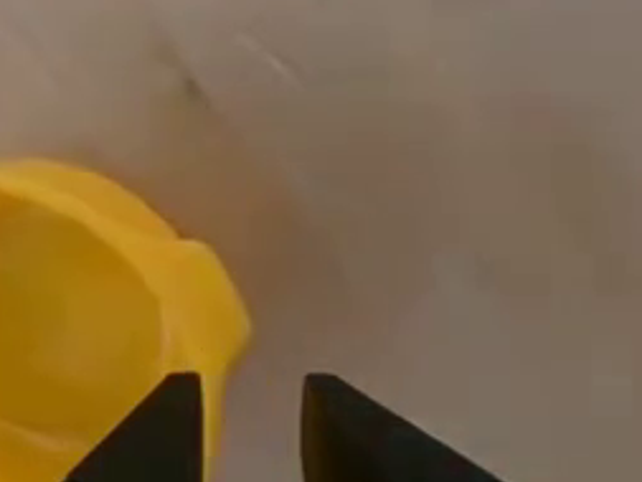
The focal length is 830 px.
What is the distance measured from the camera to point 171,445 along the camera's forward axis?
78mm

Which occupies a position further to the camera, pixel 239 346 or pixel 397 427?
pixel 239 346

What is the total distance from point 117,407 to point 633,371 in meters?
0.10

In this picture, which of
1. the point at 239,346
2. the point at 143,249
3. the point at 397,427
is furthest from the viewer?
the point at 239,346

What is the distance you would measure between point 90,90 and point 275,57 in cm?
3.4

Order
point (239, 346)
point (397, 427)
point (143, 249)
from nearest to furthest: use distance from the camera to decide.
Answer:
point (397, 427), point (143, 249), point (239, 346)

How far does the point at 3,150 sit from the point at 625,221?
0.11m

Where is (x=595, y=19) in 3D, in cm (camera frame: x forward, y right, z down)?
(14.4, 4.4, -3.6)

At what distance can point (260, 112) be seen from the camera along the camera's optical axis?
14.6cm

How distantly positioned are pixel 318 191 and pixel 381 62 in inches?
0.97

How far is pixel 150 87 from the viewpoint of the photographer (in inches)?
5.70

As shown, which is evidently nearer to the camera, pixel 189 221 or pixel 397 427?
pixel 397 427

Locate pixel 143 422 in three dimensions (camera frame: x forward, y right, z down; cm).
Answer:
(8.2, -1.8, 1.8)

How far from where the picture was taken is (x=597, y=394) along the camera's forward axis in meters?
0.16

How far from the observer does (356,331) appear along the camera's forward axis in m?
0.16

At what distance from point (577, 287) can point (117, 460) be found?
10.5 cm

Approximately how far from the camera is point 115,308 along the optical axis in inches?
5.83

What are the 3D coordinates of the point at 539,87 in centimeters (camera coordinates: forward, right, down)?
(14.6, 3.6, -2.6)

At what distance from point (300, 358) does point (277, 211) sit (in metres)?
0.03

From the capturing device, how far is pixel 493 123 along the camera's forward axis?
0.15 m

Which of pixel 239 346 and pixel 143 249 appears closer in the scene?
pixel 143 249

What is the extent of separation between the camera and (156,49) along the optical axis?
0.14m

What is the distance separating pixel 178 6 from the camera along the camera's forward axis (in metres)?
0.14
